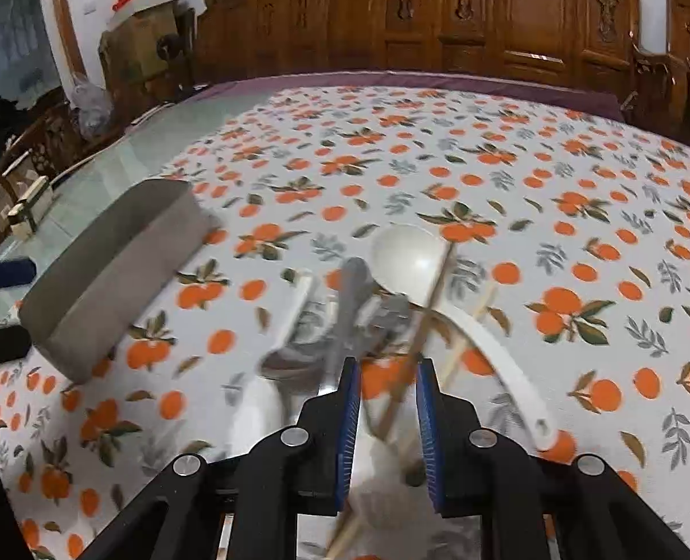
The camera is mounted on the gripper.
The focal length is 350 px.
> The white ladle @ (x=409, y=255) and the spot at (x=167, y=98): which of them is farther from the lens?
the spot at (x=167, y=98)
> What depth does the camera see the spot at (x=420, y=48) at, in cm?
approx. 104 centimeters
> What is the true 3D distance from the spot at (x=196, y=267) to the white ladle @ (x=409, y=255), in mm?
approx. 189 millimeters
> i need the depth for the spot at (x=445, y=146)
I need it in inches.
approx. 15 inches
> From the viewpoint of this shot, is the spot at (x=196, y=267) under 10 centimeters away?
no
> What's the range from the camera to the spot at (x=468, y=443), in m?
approx. 0.07 meters
